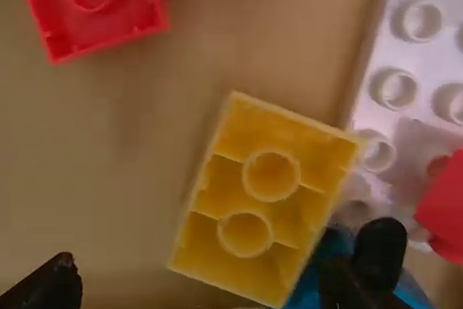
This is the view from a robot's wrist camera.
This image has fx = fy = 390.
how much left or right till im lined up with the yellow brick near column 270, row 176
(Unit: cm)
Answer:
1.8 centimeters right
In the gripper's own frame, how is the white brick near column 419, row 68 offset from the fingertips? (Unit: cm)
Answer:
5.4 centimeters right, 4.5 centimeters up and 2.3 centimeters forward
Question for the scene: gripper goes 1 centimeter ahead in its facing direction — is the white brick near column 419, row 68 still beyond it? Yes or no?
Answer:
yes
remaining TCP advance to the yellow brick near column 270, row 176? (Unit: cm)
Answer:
roughly 1.4 centimeters
